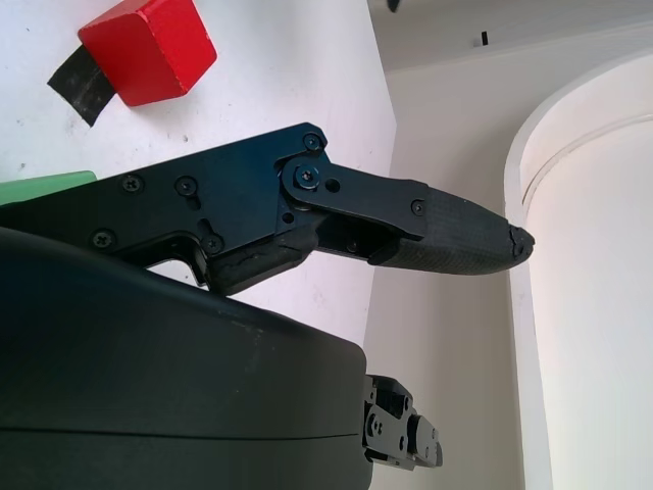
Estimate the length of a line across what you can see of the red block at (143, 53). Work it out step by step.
Actual span ≈ 6.5 cm
Opposite edges: (107, 77), (199, 18)
Apparent span = sqrt((199 - 107)^2 + (77 - 18)^2) = 109 px
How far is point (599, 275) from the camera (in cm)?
76.6
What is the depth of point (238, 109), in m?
0.362
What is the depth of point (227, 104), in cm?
34.7
